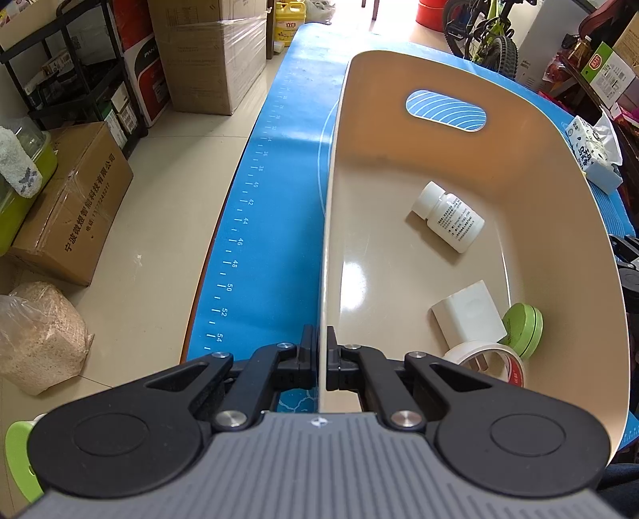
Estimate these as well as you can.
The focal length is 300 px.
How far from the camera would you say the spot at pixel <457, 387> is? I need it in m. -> 0.075
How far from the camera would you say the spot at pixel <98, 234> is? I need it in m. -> 0.647
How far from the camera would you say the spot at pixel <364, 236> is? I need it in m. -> 0.248
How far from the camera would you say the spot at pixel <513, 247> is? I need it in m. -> 0.252
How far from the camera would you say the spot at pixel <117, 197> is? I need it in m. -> 0.709
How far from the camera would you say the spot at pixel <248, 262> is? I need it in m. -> 0.236
